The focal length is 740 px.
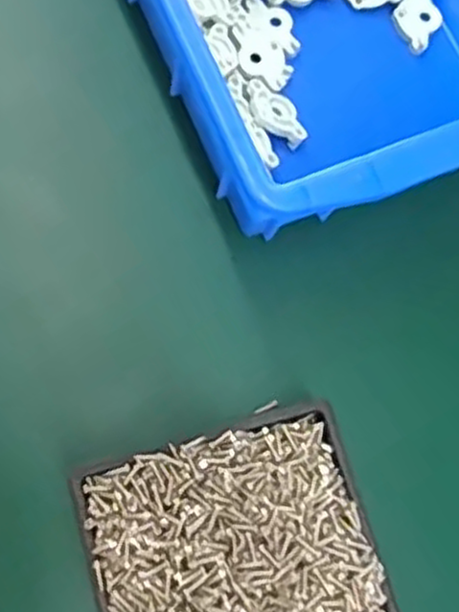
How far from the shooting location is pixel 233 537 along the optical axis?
0.241 meters

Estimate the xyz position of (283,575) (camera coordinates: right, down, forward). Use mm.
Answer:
(15, 81, 239)

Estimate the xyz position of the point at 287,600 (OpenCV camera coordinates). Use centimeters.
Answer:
(1.6, 8.8, 23.7)

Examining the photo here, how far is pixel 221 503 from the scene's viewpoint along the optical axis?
0.239 metres

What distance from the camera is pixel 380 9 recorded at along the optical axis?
0.311 m

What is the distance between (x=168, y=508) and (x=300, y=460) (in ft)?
0.149

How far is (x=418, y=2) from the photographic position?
31.2 cm

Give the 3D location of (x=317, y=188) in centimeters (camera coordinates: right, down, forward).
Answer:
(2.7, -3.7, 23.3)

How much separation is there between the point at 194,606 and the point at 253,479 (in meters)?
0.041

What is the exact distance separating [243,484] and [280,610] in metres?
0.037

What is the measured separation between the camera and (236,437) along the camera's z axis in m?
0.248

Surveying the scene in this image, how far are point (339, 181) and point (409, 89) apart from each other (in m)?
0.098

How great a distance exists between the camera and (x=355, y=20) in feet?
1.017

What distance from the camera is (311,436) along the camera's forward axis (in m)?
0.254

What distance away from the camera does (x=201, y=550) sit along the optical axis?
0.235 meters

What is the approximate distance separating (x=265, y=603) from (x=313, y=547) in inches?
0.87

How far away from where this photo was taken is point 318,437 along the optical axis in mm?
255

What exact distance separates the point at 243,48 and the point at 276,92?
0.022m
